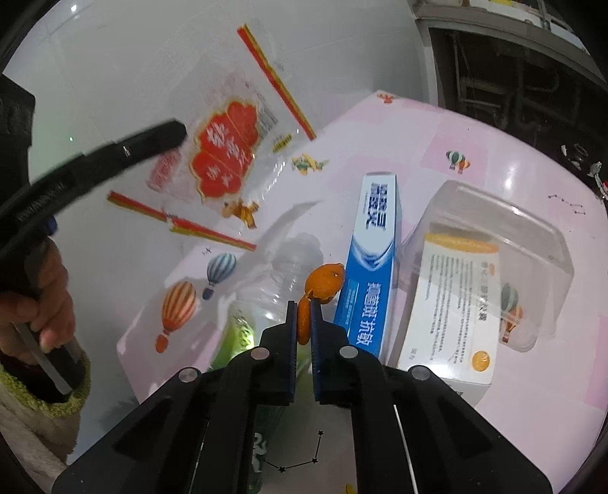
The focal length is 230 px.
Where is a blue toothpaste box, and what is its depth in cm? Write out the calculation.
Pixel: (374, 258)
Opposite edges: (347, 257), (393, 266)
Span in the image = sqrt((393 - 347)**2 + (266 - 257)**2) = 47 px
Actual span ~ 3.4 cm
Distance from the camera = focal length * actual span / span in the image = 230 * 3.4 / 47 = 16.6 cm
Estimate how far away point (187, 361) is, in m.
0.20
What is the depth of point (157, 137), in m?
0.10
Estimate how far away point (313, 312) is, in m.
0.11
